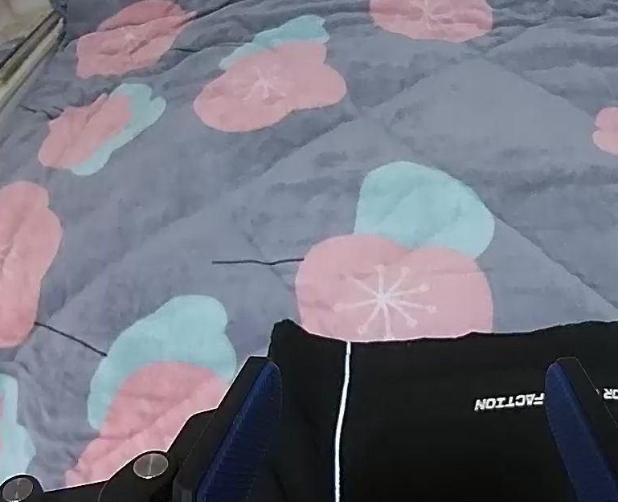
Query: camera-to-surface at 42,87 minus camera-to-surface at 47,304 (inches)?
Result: 11.6
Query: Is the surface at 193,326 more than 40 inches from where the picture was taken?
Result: no
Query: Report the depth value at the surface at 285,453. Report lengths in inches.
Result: 15.7
